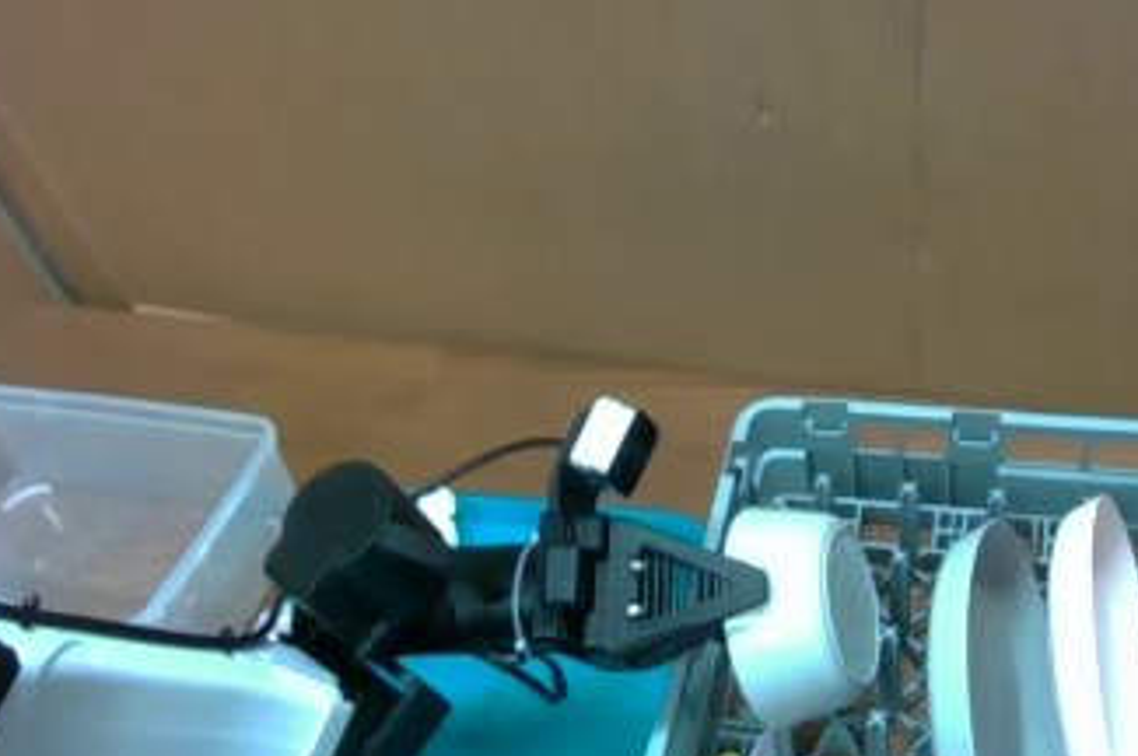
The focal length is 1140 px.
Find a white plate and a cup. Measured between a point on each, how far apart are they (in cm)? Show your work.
White plate: pixel (1006, 617), depth ~ 57.9 cm
Cup: pixel (803, 642), depth ~ 55.3 cm
Difference in the image plane ~ 10.6 cm
Depth difference = 57.9 - 55.3 = 2.6 cm
Straight-line distance = sqrt(difference in the image plane**2 + depth difference**2) = sqrt(10.6**2 + 2.6**2) = 10.9 cm
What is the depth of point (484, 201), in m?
0.86
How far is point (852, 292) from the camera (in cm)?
81.6
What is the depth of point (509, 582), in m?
0.56
